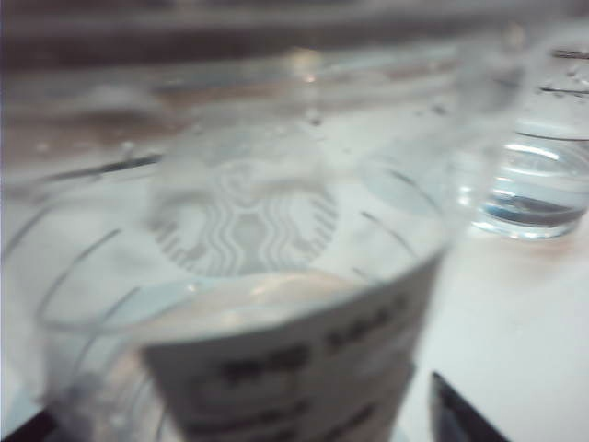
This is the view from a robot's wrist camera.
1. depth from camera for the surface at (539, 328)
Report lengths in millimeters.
163
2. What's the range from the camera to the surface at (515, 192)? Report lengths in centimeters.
20.5
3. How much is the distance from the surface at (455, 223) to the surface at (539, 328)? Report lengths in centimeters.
7.4
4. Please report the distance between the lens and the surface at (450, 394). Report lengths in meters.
0.087
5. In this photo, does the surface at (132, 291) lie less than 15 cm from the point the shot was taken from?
No
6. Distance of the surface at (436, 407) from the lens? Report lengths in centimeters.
9.5
